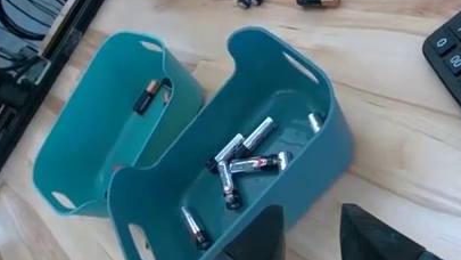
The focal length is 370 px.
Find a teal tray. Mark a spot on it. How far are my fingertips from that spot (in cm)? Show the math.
Where the fingertips would meet: pixel (309, 223), depth ≈ 10.9 cm
Teal tray: pixel (104, 138), depth ≈ 47.3 cm
Forward = object depth − fingertip depth = 47.3 − 10.9 = 36.4 cm
Right of the fingertips ≈ -22.8 cm
Down from the fingertips ≈ -4.7 cm
Straight-line distance = √(forward² + right² + down²) = √(36.4² + (-22.8)² + (-4.7)²) = 43.2 cm
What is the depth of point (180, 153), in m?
0.358
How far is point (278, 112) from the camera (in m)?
0.358
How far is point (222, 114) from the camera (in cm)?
35.5
